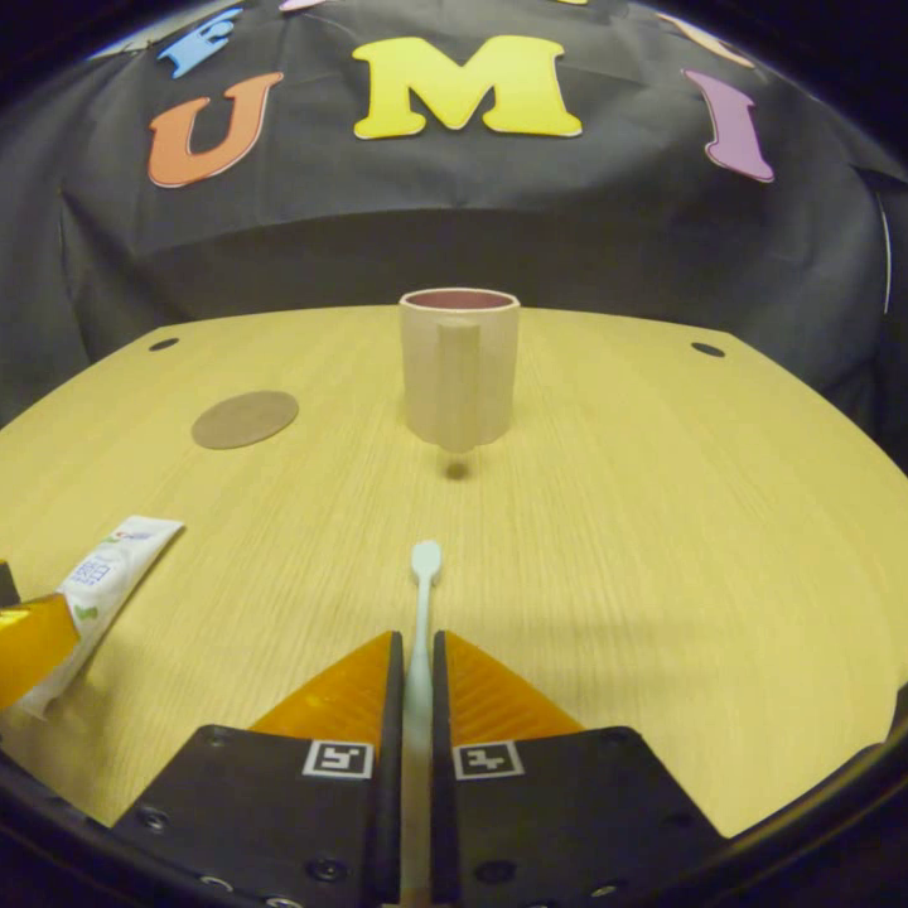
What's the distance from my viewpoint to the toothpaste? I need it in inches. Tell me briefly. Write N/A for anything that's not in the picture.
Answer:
Depth: 6.2 inches.
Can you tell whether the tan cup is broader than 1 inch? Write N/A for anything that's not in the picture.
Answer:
Yes.
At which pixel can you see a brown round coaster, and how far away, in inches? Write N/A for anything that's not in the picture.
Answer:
<245, 419>, 12.3 inches
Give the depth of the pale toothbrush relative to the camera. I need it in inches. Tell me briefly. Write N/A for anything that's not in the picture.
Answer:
Estimated at 7.1 inches.
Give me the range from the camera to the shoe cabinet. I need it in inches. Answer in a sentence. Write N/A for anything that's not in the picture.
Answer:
N/A
